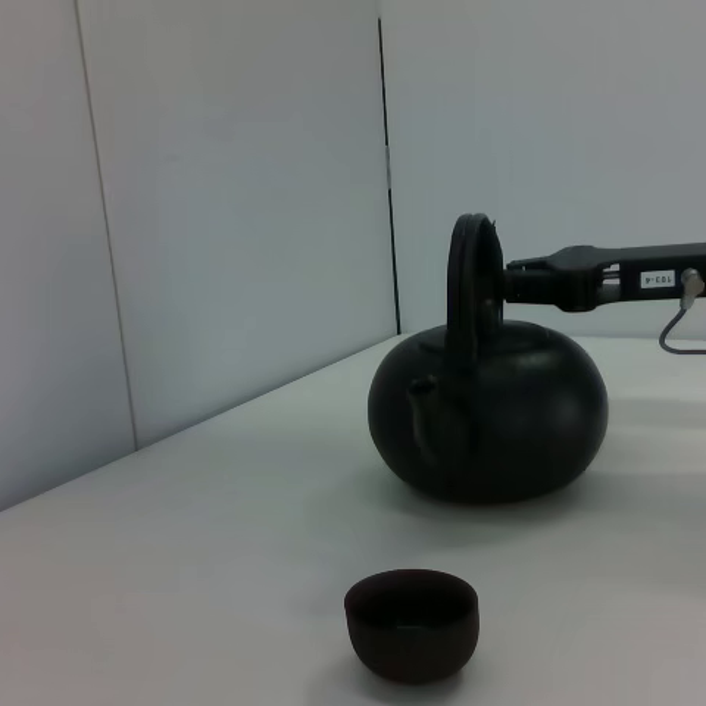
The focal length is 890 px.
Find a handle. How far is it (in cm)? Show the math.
Pixel: (474, 265)
Opposite edges: (473, 365), (476, 215)
Span in the image = √((476 - 473)² + (365 - 215)²) = 150 px
Real span ≈ 8.2 cm
Distance from the camera = focal length · real span / span in the image = 890 · 8.2 / 150 = 48.7 cm
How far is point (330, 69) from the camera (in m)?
0.843
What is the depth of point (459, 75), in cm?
87.6
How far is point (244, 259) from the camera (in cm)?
76.2
